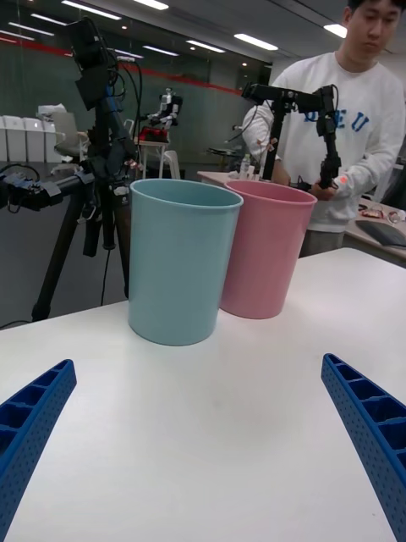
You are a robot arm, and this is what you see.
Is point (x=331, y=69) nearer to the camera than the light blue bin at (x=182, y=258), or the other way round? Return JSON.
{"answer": "light blue bin at (x=182, y=258)"}
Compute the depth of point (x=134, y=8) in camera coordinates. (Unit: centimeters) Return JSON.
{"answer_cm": 405.4}
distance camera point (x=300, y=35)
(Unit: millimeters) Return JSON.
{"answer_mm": 4363}
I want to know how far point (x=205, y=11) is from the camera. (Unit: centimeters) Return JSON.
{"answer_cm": 407.5}
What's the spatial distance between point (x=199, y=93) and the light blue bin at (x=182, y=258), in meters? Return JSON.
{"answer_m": 5.259}
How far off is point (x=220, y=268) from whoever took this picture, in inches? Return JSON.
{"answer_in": 17.6}
